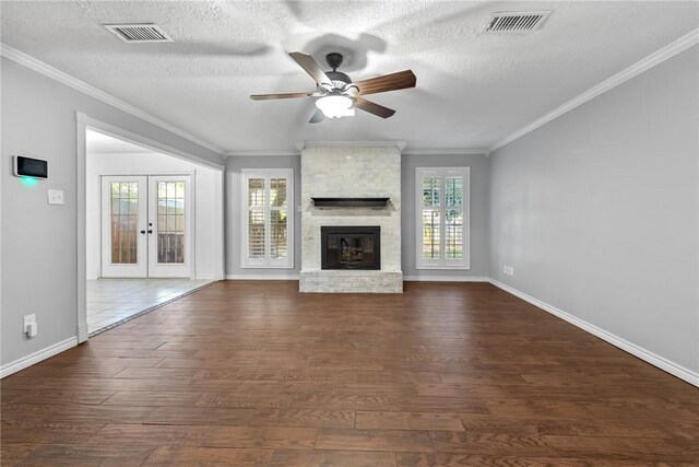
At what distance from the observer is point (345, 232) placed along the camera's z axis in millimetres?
5746

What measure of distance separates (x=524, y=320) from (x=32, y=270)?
4.88m

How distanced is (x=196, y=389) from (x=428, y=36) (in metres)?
3.03

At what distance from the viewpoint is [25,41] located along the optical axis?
2424 mm

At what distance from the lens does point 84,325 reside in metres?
3.19

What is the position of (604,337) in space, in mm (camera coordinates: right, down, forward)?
(2519, 1025, 3230)

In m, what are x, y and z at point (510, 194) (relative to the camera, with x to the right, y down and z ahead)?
(2.65, -0.65, 5.39)

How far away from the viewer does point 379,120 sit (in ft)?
14.6

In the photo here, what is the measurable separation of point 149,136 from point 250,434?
397cm

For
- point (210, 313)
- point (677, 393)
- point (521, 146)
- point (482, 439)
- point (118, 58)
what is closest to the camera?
point (482, 439)

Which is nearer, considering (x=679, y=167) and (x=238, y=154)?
(x=679, y=167)

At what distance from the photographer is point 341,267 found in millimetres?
5758

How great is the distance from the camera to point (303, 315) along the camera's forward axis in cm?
412

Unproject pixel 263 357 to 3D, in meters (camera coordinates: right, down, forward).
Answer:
(-0.75, 1.07, 2.84)

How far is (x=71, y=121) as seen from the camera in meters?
3.06

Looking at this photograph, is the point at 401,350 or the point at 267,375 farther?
the point at 401,350

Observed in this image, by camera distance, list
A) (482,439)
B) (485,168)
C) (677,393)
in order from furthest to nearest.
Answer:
1. (485,168)
2. (677,393)
3. (482,439)

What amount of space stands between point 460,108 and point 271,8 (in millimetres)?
2651

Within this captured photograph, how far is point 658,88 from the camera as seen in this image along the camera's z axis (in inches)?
105

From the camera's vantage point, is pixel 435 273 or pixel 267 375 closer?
pixel 267 375

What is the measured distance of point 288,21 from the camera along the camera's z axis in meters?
2.21

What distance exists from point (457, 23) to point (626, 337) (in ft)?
10.1

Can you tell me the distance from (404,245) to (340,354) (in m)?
3.89
